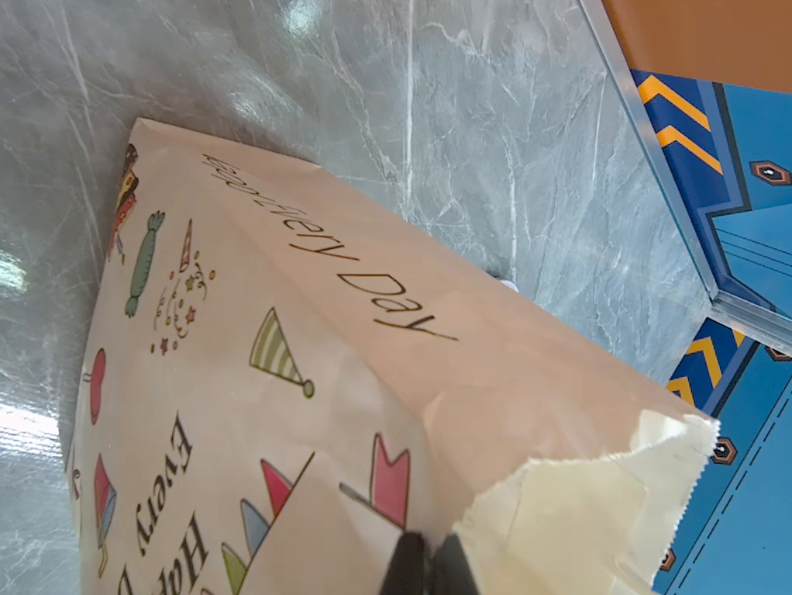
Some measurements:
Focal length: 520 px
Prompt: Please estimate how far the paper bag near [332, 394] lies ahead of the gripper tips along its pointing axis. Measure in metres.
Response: 0.024 m.

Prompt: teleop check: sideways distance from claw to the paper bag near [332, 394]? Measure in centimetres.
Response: Left by 2.1 cm.

